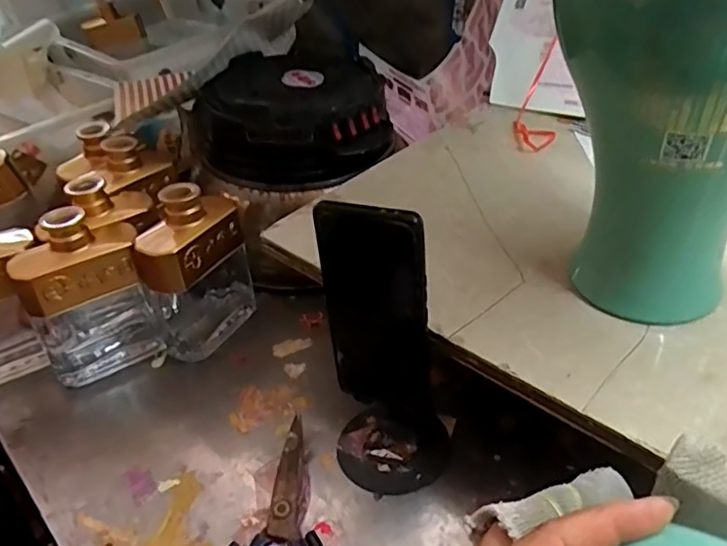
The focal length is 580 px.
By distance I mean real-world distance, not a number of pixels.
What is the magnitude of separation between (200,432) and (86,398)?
0.459 feet

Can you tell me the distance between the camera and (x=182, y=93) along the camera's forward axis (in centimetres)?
65.7

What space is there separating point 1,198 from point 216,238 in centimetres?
27.7

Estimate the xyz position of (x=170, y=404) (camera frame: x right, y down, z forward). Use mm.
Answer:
(-187, 127, 559)

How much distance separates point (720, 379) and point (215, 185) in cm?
51.6

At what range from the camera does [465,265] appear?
45.7 centimetres

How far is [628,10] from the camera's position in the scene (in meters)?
0.293

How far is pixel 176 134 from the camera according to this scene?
851 millimetres

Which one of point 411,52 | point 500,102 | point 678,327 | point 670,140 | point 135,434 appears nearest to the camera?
point 670,140

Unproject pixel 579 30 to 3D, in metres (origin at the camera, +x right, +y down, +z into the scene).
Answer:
(0.119, -0.134, 0.319)

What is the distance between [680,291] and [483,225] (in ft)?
0.547

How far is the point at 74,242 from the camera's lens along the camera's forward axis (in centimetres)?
50.7

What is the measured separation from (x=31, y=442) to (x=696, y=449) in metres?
0.521

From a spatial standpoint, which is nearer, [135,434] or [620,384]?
[620,384]

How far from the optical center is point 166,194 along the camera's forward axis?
53.2cm

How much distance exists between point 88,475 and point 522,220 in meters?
0.430

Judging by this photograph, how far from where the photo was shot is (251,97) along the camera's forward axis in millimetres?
624

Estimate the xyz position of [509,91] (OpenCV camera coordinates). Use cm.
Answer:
(17.7, -22.0, 70.1)

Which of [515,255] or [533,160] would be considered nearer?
[515,255]

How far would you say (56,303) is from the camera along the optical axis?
0.511 meters

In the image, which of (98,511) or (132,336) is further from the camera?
(132,336)

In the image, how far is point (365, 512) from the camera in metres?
0.433

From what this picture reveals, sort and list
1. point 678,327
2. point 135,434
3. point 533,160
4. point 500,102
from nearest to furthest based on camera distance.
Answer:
point 678,327 → point 135,434 → point 533,160 → point 500,102
